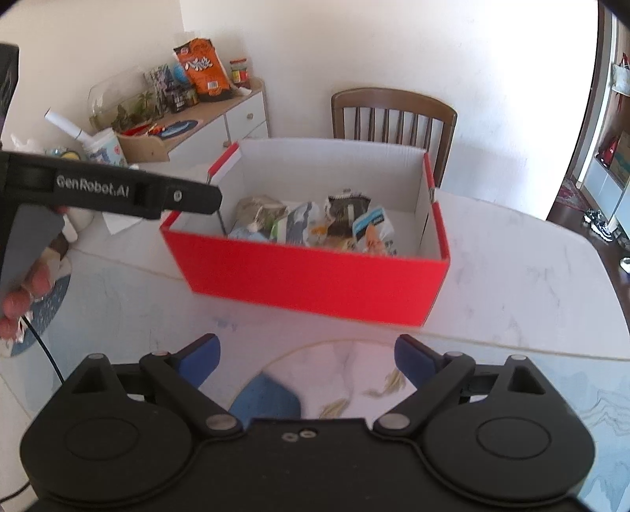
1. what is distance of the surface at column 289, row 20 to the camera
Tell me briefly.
It's roughly 30.3 in from the lens.
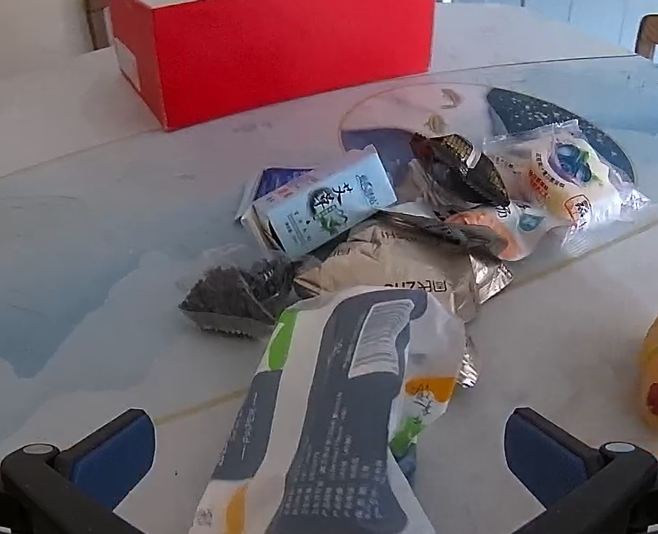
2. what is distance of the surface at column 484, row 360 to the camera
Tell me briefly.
It's roughly 9.7 in from the lens.
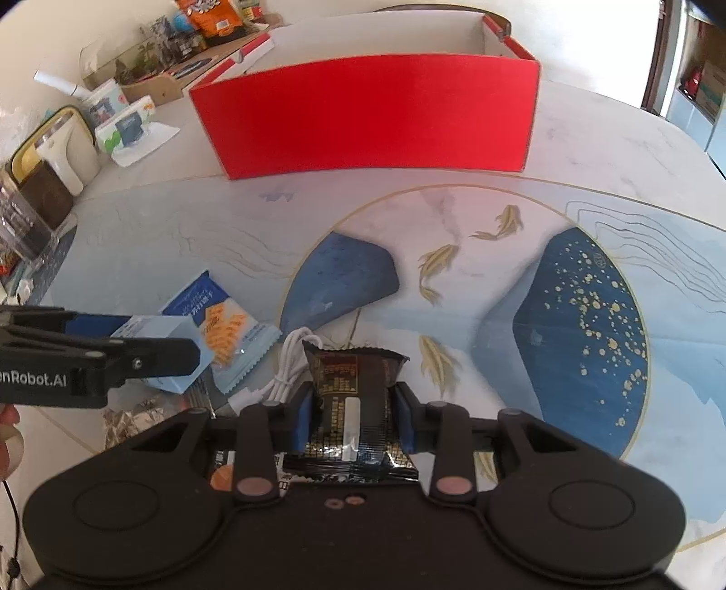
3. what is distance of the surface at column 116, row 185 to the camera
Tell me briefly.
It's roughly 14.7 in from the lens.
